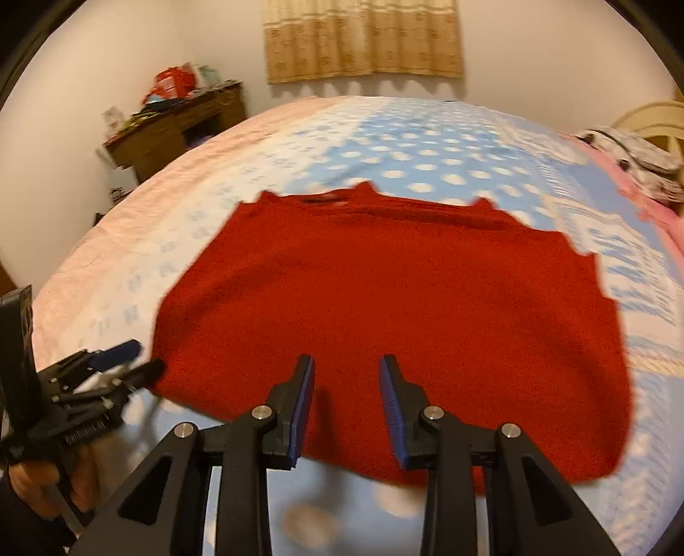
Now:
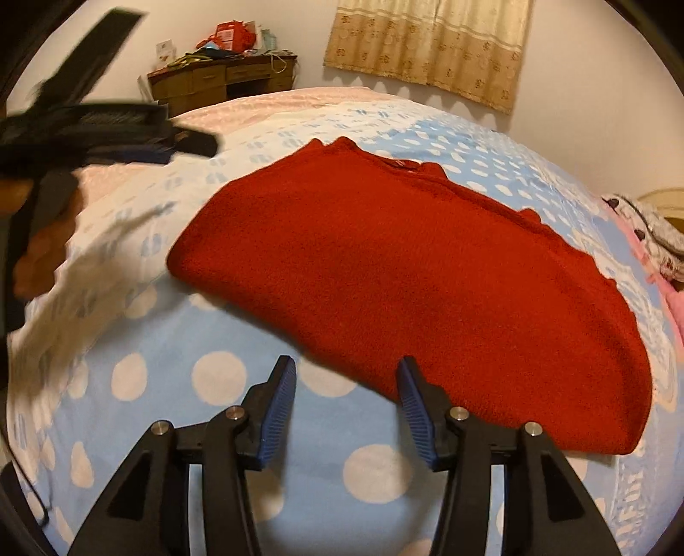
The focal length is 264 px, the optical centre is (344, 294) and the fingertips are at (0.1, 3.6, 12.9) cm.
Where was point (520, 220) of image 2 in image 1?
[466, 220]
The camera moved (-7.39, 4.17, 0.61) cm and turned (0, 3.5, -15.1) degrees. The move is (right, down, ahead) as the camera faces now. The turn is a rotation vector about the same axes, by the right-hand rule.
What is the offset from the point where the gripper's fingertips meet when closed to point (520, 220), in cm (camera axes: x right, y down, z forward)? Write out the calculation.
In image 1: (466, 220)
Lens distortion: too large to triangulate
Depth ≈ 23.7 cm
Right of the camera ≈ 19.6 cm
Down from the camera ≈ -8.3 cm
Offset = (right, down, depth) - fingertips = (19.6, -8.3, 23.7) - (0.1, 3.6, 12.9) = (19.5, -11.9, 10.8) cm
If I closed now, would that point be between the fingertips? no
